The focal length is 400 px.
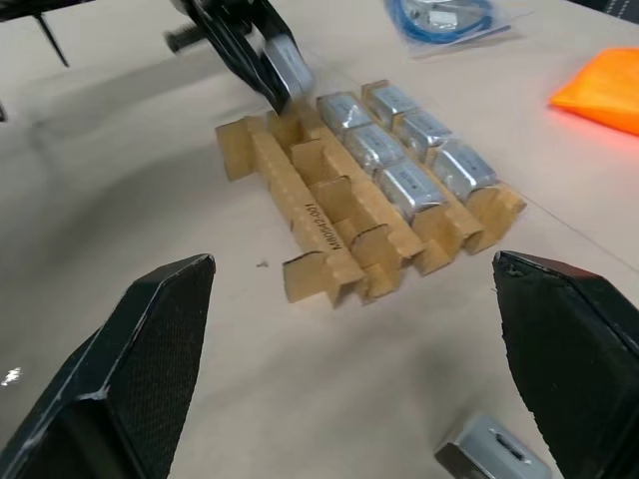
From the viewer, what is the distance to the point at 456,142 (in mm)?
298

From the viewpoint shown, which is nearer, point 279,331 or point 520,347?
point 520,347

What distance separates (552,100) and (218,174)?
0.32 metres

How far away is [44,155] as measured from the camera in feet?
1.21

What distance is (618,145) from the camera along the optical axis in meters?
0.36

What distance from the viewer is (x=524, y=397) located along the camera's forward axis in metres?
0.08

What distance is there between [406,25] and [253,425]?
465 millimetres

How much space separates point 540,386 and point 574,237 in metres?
0.26

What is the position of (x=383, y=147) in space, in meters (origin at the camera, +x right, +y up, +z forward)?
(0.051, 0.068, 0.293)

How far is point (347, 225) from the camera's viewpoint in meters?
0.28

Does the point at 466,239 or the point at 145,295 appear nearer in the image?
the point at 145,295

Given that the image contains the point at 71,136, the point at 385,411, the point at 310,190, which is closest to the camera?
the point at 385,411

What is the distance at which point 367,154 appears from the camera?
0.29 m

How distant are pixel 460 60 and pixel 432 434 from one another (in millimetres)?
409

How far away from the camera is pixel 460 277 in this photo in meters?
0.27

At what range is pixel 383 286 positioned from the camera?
0.26m

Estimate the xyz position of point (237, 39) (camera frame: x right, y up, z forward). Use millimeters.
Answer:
(-53, 136, 266)

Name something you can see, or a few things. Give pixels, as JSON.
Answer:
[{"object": "desk", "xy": [150, 180]}]
